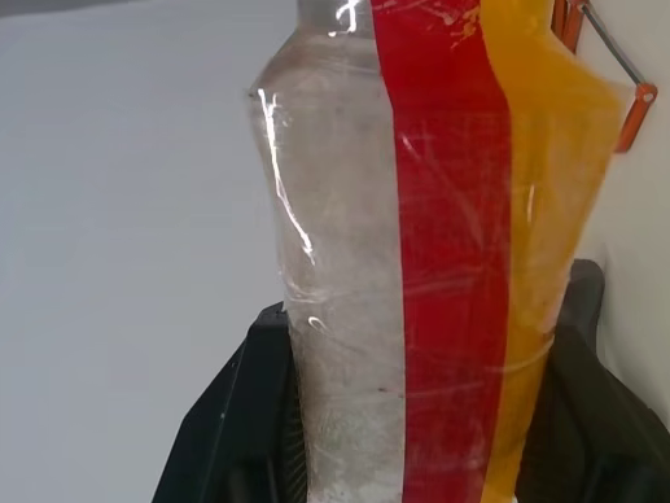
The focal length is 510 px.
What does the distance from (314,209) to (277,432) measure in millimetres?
27

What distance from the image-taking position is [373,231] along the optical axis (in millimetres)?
62

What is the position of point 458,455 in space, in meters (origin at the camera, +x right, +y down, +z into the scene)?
(0.017, 0.029, 0.071)

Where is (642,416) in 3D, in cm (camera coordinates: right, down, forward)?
(3.8, 2.1, 6.1)

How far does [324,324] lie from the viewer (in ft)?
0.22

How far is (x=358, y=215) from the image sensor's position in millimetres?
62

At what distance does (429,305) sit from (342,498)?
0.117 ft

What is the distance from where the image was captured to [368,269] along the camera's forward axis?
64 mm

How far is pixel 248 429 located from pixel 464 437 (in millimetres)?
30

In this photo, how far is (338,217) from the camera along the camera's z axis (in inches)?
2.48

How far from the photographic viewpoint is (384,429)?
0.07m

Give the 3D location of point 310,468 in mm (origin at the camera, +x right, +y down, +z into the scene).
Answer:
(-4, 33, 76)

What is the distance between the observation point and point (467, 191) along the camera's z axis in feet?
0.19

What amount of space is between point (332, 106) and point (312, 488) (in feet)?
0.18

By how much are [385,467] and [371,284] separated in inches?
1.13

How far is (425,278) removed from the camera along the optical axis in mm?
62

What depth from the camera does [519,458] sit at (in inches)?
2.83

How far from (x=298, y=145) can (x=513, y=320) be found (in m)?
0.03
